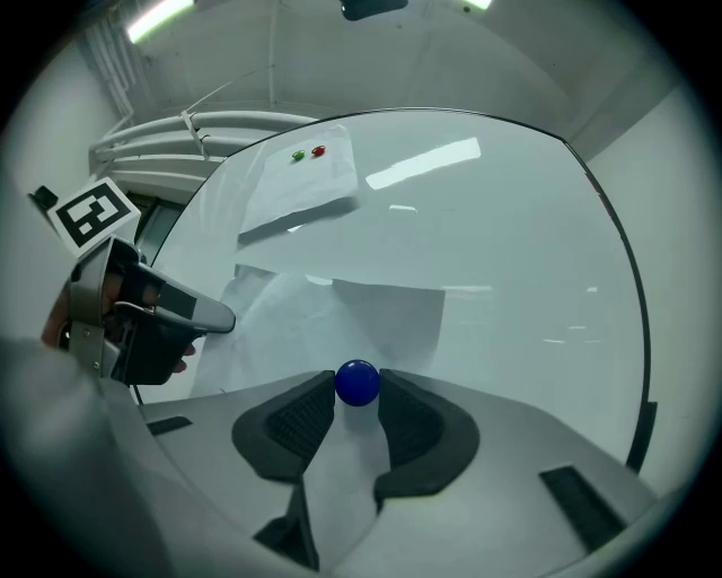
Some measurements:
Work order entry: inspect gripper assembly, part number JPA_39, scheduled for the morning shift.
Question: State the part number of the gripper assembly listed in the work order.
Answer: The part number is JPA_39.

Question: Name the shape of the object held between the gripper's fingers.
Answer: Round, like a ball.

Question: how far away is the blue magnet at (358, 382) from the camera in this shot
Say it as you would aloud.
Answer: four inches

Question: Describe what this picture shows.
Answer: A wide-angle view shows a gripper holding a blue ball over a glossy white surface with sheets of paper, small green and red objects, and another gripper-like device with a black-and-white marker at the left.

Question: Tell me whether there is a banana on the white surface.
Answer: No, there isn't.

